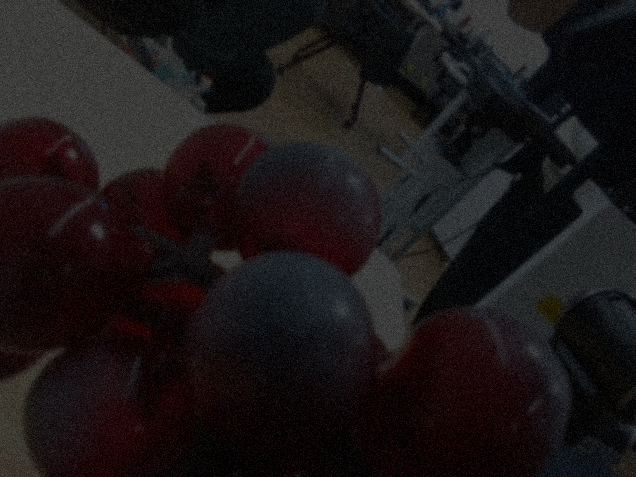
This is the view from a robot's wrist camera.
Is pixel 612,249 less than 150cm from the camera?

yes

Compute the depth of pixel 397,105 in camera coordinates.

I'd estimate 476.4cm.

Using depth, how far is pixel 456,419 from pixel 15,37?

I'd say 59.0cm.

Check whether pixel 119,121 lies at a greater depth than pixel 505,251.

no

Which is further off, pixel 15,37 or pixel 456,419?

Pixel 15,37 is deeper.

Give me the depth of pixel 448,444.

It's 6.9cm away.

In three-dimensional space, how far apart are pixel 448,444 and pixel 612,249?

82.8cm

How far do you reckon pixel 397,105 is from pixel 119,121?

Somewhere around 437.5cm.

